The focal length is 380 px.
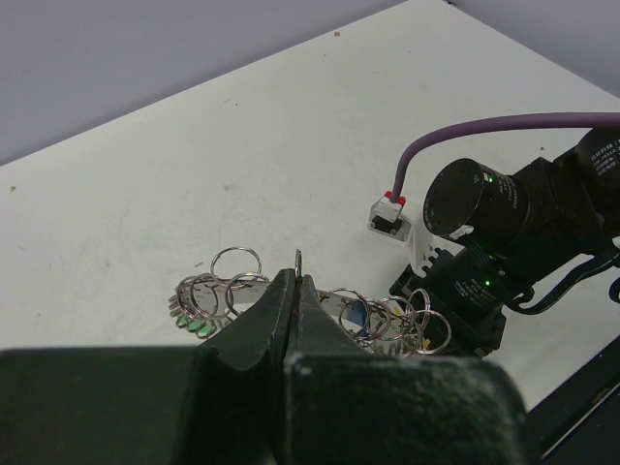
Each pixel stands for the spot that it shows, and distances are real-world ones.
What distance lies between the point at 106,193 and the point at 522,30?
82.4cm

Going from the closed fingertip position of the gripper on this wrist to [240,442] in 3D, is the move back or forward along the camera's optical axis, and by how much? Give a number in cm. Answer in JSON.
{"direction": "back", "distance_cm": 9.4}

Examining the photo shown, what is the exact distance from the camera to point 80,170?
589 mm

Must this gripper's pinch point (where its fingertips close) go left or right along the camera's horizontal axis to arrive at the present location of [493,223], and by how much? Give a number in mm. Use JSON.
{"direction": "right", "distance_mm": 126}

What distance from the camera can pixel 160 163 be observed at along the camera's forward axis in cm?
59.0

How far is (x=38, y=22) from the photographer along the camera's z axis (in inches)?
19.85

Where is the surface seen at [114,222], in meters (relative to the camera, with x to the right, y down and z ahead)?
(-0.272, -0.020, 0.532)

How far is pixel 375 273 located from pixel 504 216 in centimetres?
23.5

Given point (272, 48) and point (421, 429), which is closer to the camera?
point (421, 429)

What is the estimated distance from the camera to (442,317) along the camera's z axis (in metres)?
0.315

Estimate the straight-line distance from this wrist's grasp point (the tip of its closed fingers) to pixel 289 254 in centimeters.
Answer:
34.2

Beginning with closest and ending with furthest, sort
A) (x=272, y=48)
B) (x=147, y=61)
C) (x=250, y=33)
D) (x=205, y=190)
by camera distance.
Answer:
(x=205, y=190) < (x=147, y=61) < (x=250, y=33) < (x=272, y=48)

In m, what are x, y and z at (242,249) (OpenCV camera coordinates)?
(-0.085, 0.016, 0.496)

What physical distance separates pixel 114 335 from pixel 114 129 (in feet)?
1.212

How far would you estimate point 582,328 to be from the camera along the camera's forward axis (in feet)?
1.384

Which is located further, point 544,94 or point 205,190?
point 544,94

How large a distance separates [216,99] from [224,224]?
27.1 centimetres

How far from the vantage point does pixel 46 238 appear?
52.4 centimetres

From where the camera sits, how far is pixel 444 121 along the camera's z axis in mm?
608

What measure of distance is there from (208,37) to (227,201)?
1.033ft

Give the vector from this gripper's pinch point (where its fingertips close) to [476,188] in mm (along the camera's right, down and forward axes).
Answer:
(115, -49, 99)

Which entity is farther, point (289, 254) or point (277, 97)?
point (277, 97)

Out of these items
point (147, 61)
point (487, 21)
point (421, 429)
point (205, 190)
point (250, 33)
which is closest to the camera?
point (421, 429)

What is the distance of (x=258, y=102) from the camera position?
65.6 centimetres

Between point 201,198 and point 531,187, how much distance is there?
1.391ft

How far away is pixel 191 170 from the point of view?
0.579m

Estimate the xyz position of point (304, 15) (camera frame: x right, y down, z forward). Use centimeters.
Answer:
(-0.6, -42.2, 72.2)
